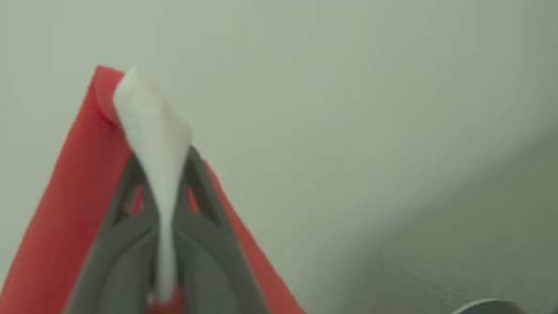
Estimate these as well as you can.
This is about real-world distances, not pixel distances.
line length the spot at [381, 64] to the spot at [323, 34]:
130 mm
depth reading for the spot at [29, 61]:
447 mm
viewer distance to the spot at [291, 142]:
694 mm
deeper of the spot at [428, 96] and the spot at [323, 34]:
the spot at [428, 96]
the spot at [289, 252] depth value:
741 mm
depth of the spot at [381, 64]:
765 mm
camera depth of the spot at [532, 242]:
631 mm
